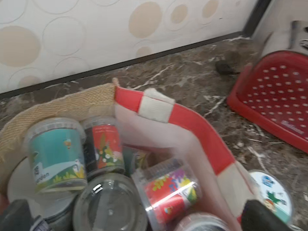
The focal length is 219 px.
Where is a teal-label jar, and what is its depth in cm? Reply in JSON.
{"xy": [56, 157], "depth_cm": 22.3}
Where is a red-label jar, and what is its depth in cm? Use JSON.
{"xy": [105, 145], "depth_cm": 27.8}
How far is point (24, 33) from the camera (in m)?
0.493
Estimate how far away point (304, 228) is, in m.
0.402
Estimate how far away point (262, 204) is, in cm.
8.8
